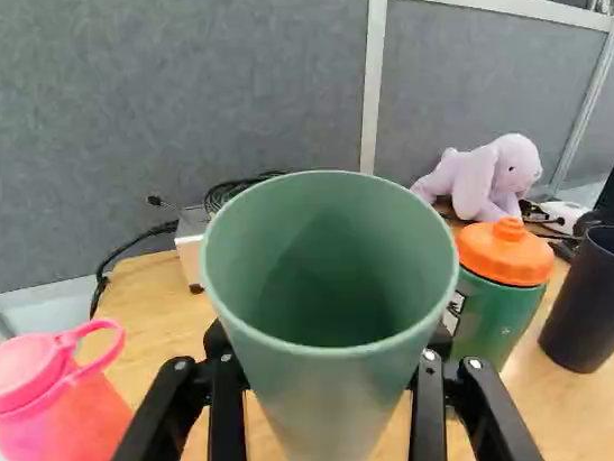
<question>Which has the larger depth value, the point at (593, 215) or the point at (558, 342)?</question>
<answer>The point at (593, 215) is further.</answer>
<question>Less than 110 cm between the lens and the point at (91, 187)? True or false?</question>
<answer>true</answer>
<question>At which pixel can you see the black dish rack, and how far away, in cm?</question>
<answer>This photo doesn't show any black dish rack.</answer>
